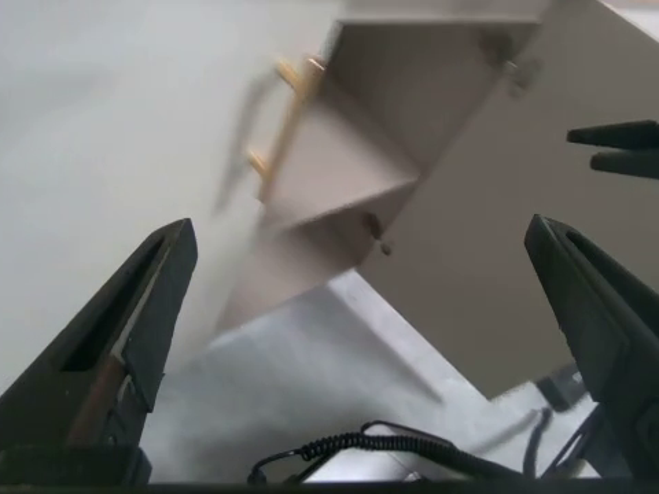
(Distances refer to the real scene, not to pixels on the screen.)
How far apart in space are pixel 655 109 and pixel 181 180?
1.802 feet

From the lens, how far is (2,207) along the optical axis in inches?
9.52

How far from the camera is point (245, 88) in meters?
0.286

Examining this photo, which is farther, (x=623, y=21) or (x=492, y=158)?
(x=492, y=158)

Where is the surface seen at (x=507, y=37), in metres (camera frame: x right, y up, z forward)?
(0.244, 0.288, 0.612)

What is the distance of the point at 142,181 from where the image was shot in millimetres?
297

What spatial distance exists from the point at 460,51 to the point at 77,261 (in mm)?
594

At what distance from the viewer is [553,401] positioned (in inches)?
43.42

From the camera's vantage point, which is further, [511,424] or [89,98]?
[511,424]

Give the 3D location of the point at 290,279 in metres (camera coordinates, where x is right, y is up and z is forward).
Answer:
(-0.080, -0.065, 0.914)

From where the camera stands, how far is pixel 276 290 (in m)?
0.887

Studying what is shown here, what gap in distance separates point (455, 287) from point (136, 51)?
73.5 cm

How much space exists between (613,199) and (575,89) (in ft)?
0.515

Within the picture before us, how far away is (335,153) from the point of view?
73.6 centimetres

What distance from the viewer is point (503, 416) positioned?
107.2 cm

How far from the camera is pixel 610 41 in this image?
53.1cm

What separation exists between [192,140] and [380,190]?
0.464 metres

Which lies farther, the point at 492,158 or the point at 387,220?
the point at 387,220

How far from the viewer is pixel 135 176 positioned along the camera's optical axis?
0.289 m

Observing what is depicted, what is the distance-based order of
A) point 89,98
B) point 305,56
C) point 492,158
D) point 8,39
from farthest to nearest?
point 492,158
point 305,56
point 89,98
point 8,39

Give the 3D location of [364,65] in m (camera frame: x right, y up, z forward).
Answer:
(0.063, 0.329, 0.810)

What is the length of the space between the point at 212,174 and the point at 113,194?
0.077 meters

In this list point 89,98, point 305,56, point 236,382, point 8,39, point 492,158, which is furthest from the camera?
point 236,382
